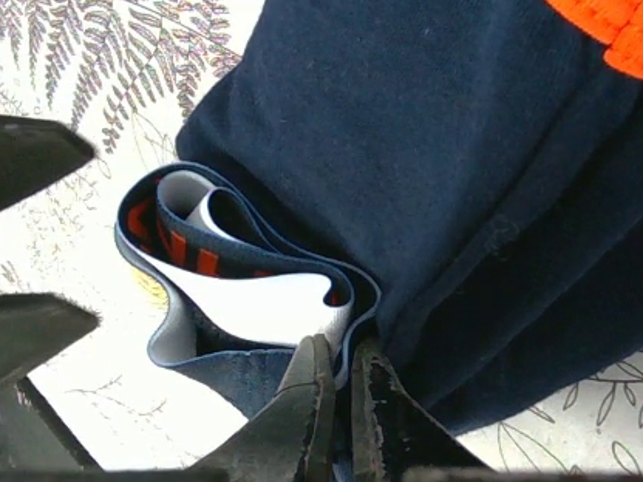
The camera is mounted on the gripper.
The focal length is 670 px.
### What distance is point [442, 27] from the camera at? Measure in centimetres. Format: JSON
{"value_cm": 10.8}

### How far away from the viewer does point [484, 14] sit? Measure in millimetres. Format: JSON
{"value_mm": 101}

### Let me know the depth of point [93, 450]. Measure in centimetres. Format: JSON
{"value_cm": 27.9}

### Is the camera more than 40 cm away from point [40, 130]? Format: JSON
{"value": false}

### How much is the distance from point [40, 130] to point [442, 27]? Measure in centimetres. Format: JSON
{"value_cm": 9.1}

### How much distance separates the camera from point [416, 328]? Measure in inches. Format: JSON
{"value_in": 4.8}

